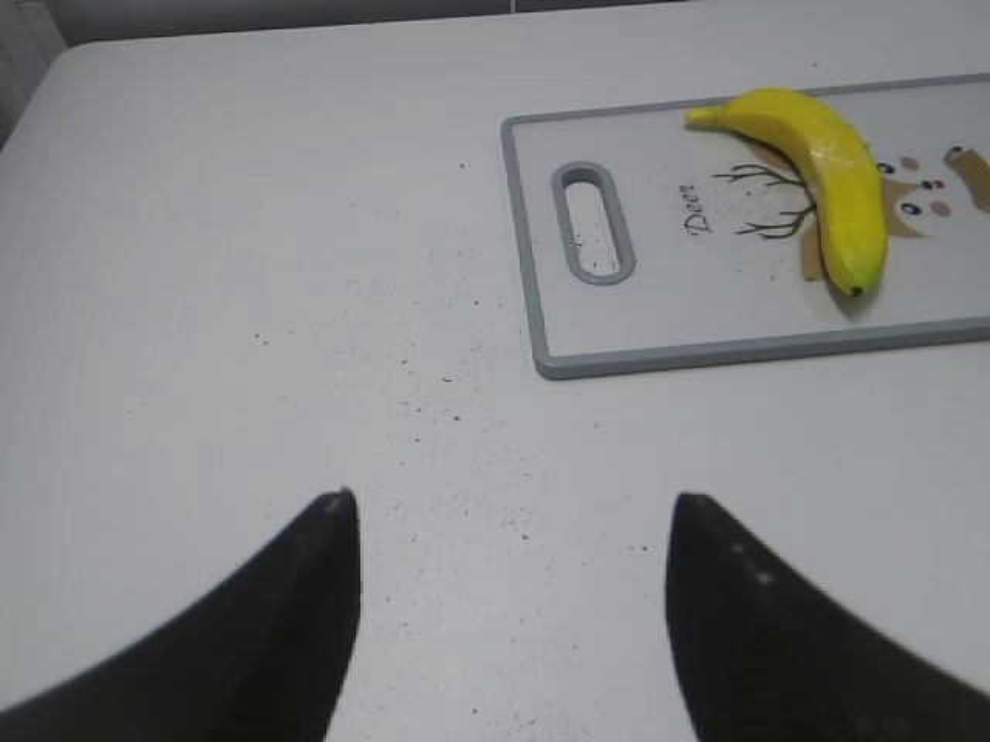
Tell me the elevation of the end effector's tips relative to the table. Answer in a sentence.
I'd estimate 21.3 centimetres.
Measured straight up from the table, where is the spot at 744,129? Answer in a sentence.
It's 1.7 centimetres up.
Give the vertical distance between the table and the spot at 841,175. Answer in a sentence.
Its height is 3.8 centimetres.
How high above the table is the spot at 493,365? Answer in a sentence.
It's 0.0 centimetres up.
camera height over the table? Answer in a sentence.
The camera is at 32.8 centimetres.
